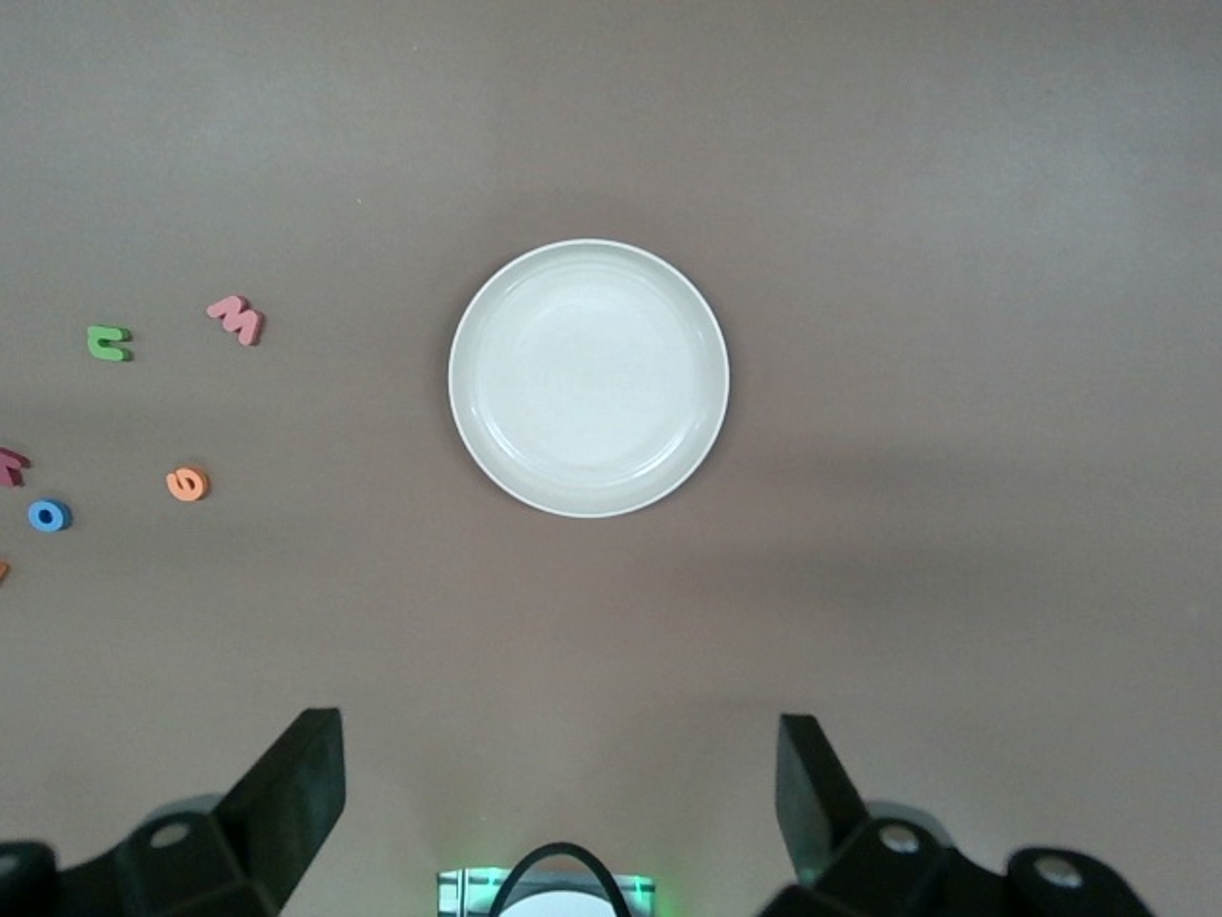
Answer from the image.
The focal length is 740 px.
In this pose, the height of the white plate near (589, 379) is 18 mm.
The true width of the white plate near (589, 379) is 198 mm.
